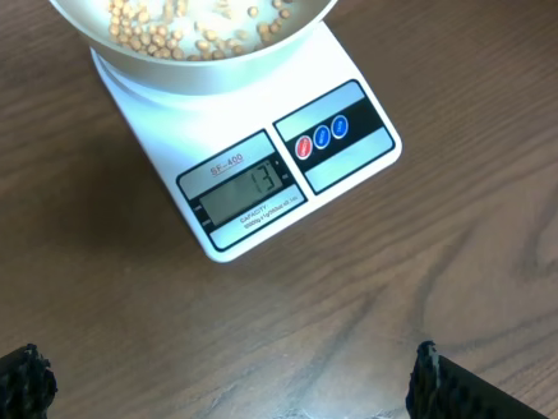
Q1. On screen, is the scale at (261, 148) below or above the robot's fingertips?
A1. above

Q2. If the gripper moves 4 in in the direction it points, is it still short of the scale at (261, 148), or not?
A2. yes

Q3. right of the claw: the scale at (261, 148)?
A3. yes

